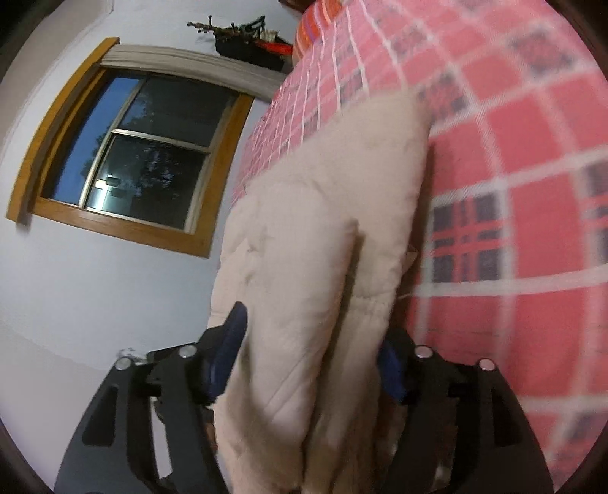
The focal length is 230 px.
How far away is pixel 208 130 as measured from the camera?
5.252 ft

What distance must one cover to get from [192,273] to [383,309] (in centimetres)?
155.5

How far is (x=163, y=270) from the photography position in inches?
53.03

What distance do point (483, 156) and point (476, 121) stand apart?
25 millimetres

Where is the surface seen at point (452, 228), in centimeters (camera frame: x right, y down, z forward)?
(7.8, -1.2, 10.7)

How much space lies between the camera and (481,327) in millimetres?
82

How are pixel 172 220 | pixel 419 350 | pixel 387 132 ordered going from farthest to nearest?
pixel 172 220 > pixel 387 132 > pixel 419 350

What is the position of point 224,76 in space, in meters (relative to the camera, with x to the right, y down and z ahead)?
(-0.661, -1.440, 1.464)

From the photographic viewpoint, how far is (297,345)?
0.091 meters

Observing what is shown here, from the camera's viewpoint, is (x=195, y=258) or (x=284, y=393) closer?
(x=284, y=393)

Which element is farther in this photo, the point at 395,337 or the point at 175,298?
the point at 175,298

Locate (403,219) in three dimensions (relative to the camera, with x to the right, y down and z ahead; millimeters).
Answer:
(42, -14, 94)

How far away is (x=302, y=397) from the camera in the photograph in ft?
0.283

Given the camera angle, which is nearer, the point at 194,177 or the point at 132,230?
the point at 132,230

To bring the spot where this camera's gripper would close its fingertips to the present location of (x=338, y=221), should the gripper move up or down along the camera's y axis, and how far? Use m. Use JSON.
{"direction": "up", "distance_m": 0.048}

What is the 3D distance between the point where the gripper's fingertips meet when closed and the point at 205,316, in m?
1.505

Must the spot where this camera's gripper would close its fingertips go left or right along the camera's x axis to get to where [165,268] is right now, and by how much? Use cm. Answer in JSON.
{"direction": "left", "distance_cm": 92.1}

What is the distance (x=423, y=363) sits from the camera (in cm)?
6.9

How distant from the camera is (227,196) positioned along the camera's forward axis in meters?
1.595

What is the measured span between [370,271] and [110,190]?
1923 mm

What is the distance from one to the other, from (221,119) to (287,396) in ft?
6.742

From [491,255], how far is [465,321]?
34 millimetres

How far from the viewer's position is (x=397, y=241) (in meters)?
0.095

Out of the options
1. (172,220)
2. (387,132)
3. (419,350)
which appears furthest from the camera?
(172,220)

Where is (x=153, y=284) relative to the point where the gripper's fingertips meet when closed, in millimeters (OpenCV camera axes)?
(-989, 178, 1168)

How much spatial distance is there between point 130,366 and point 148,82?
2.401 meters

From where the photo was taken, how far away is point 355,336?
0.307 ft
